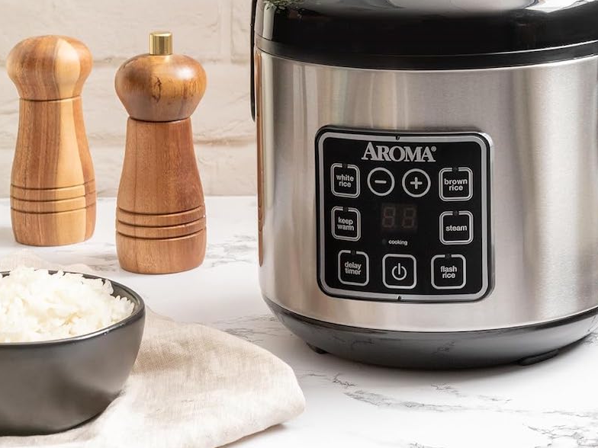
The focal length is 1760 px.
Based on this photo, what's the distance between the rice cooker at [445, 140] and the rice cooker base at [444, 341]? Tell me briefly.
Close to 11 cm.
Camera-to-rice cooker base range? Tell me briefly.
Roughly 92 cm.
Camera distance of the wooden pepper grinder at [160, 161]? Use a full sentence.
The camera is 113 cm from the wooden pepper grinder at [160, 161].
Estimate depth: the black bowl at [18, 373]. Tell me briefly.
Around 84 cm.
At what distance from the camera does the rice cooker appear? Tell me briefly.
Close to 90 cm.
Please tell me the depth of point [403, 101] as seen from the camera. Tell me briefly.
Roughly 90 cm.
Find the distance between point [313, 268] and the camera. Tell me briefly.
It's 94 cm away.
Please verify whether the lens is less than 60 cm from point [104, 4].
no
